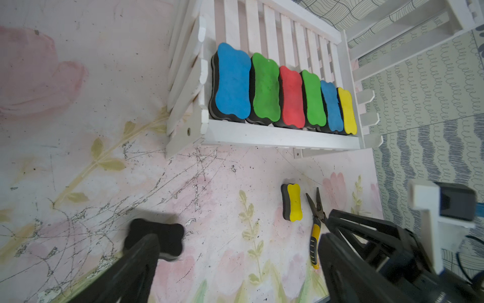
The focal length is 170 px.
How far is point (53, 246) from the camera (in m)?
0.19
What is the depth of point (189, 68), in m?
0.17
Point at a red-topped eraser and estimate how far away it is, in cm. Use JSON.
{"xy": [293, 119], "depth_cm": 19.8}
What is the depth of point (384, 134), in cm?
65.4
